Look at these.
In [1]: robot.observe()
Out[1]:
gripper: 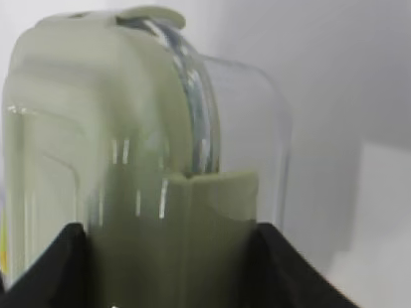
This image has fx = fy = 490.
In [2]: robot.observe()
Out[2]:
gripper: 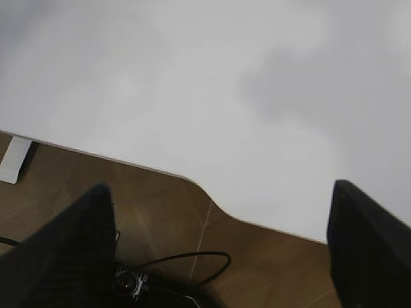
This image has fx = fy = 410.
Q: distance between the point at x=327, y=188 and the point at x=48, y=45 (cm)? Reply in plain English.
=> Estimated: 32.9 centimeters.
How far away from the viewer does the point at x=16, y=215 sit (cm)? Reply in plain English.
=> Roughly 126.3 centimeters from the viewpoint.
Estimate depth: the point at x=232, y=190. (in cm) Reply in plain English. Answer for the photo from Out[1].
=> 10.1 centimeters from the camera.
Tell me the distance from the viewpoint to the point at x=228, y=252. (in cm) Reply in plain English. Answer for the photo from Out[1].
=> Depth: 10.3 centimeters.
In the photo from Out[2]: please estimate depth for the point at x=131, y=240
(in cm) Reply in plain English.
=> It's 120.2 centimeters away.
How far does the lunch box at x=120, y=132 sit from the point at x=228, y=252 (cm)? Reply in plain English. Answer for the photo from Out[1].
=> 3.4 centimeters
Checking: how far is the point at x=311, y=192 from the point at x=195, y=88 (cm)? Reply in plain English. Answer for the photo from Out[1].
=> Roughly 8.7 centimeters in a straight line.
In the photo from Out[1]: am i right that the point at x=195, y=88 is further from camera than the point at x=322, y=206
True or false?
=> false
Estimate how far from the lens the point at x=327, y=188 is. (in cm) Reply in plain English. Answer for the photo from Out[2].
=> 37.2 centimeters, roughly.
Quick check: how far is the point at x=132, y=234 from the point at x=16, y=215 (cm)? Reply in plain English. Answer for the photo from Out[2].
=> Around 36.0 centimeters.
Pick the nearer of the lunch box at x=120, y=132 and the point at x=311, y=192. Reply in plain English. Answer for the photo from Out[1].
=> That's the lunch box at x=120, y=132.
